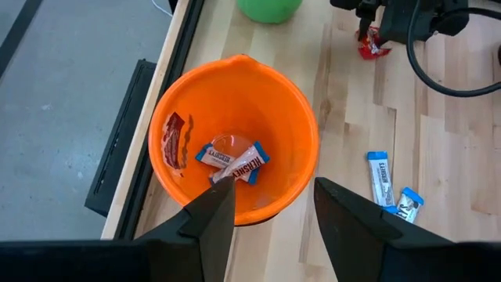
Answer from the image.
Depth of the orange pail seen at x=293, y=117 from the viewer? Answer: 28.4 cm
sideways offset the orange pail seen at x=293, y=117 vs gripper Answer: right by 3.5 cm
